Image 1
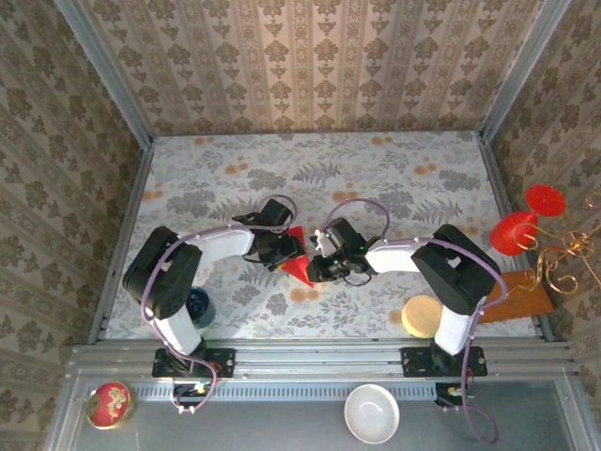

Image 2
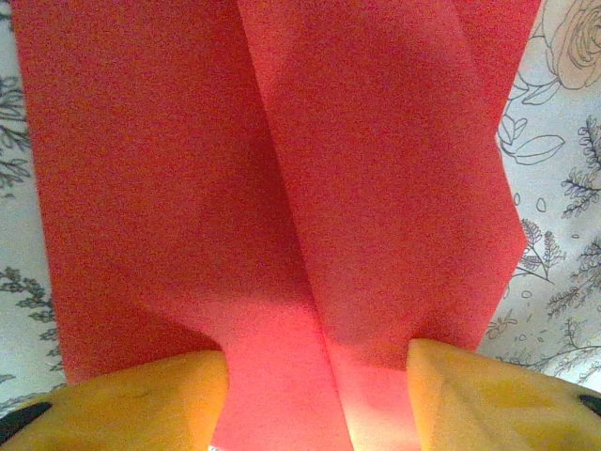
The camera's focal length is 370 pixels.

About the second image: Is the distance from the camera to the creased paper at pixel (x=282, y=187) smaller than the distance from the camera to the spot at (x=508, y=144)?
Yes
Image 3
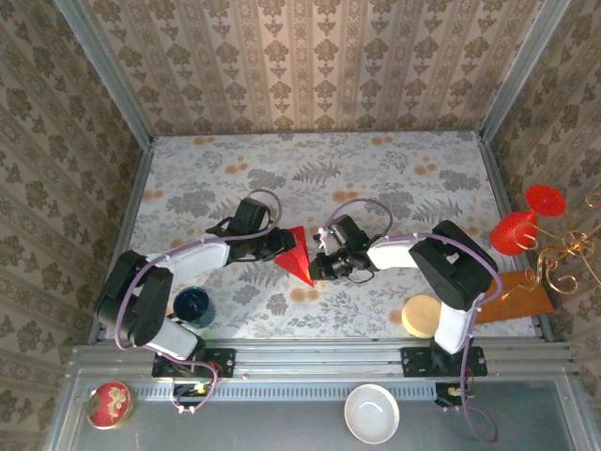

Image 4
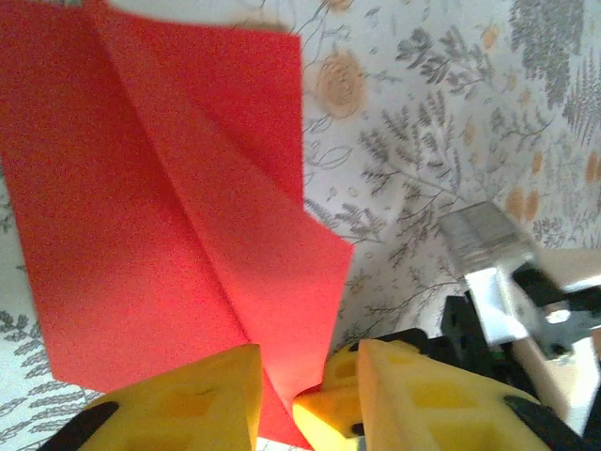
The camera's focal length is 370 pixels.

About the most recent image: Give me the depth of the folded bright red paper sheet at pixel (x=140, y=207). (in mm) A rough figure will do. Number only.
117
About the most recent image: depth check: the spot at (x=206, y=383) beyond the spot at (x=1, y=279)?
No
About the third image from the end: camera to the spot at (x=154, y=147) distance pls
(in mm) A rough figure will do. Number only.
66
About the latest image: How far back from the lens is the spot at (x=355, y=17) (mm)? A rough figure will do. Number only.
161
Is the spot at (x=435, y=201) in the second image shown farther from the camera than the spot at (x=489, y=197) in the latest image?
No
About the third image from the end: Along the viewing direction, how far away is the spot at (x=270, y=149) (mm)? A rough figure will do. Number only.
75
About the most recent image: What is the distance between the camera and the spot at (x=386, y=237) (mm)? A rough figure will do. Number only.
201
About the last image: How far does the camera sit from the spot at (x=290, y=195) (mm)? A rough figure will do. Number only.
153
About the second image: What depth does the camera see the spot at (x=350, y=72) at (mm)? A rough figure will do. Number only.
73
